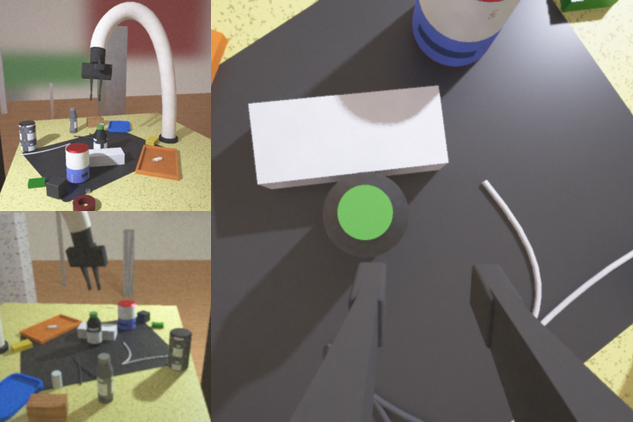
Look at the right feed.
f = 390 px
What's the camera's distance to the bottle located at (366, 214)? Tell me briefly.
213mm, roughly.
Could you estimate how far the block located at (347, 136) is from the camera? Answer in a sentence.
I'd estimate 298mm.
Tell me how far it is between the bottle located at (366, 214) and the block located at (347, 136). Tell me briefly.
approx 107mm
is the surface at (583, 322) nearer to camera compared to the surface at (440, 119)
Yes or no?
no
the depth at the surface at (256, 198)? Tell me briefly.
Roughly 327mm from the viewpoint.
How far does the camera sit from the surface at (331, 281)? Answer in a sentence.
It's 332mm away.
Estimate depth: the surface at (278, 205). Answer in a sentence.
I'd say 329mm.
